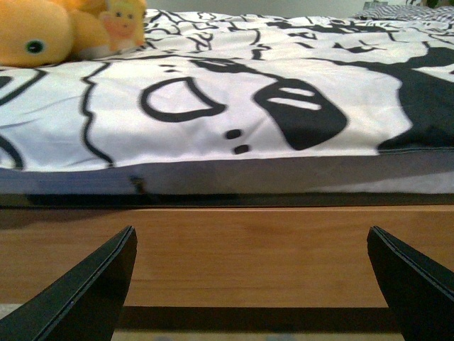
Laterally, the toy at 35,35 lies away from the gripper tips by twenty centimetres to the left.
For the arm to point straight at the toy at 35,35, its up/down shift in the gripper's own frame is five centimetres up.
The approach depth from the fingertips to the toy at 35,35 is about twenty-three centimetres.
Straight-line range from the fingertips to the cover at 248,84: seventeen centimetres.
